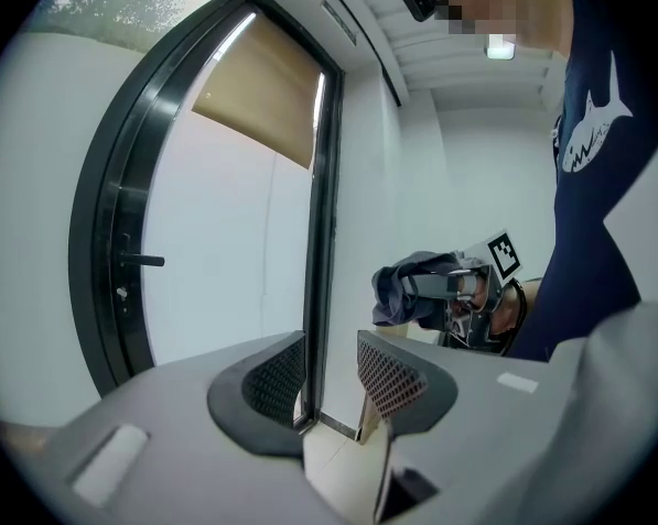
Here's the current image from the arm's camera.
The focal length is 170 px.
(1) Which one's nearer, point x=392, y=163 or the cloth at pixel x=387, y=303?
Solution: cloth at pixel x=387, y=303
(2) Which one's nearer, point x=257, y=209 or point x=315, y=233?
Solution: point x=257, y=209
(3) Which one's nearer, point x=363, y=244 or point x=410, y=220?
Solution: point x=363, y=244
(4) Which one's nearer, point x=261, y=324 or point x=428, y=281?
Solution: point x=428, y=281
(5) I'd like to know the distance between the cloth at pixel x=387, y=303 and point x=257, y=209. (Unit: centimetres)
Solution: 59
